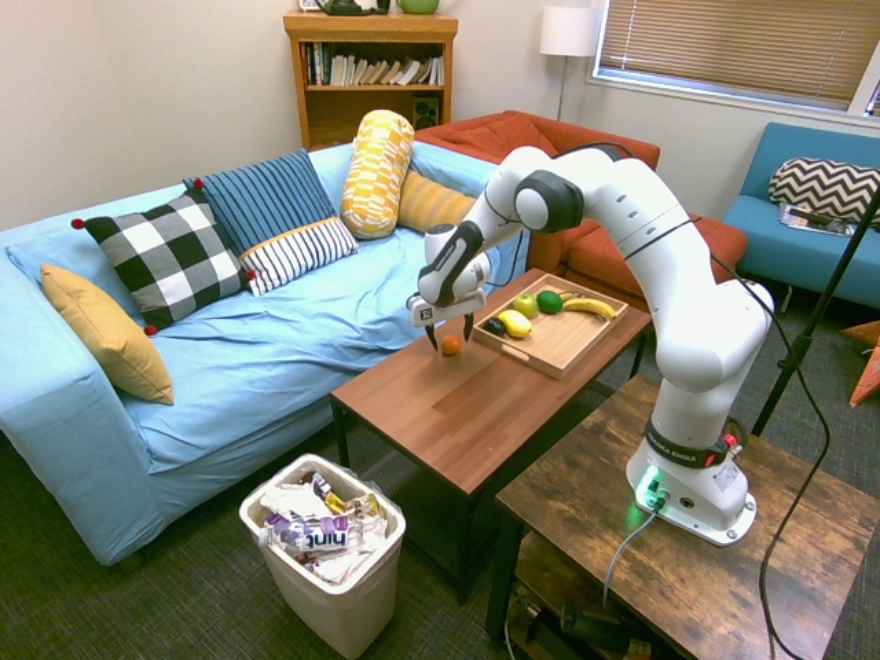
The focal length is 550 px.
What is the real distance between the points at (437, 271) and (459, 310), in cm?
26.1
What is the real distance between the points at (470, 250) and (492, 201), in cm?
10.6
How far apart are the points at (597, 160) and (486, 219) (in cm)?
23.8
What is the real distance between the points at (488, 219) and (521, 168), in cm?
12.4
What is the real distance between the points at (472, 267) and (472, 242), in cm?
15.5
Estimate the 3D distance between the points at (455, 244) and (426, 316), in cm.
32.8
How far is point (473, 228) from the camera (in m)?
1.05
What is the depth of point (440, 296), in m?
1.18
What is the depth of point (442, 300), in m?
1.18
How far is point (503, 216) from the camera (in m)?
1.02
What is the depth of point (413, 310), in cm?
135.4
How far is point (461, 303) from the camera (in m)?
1.39
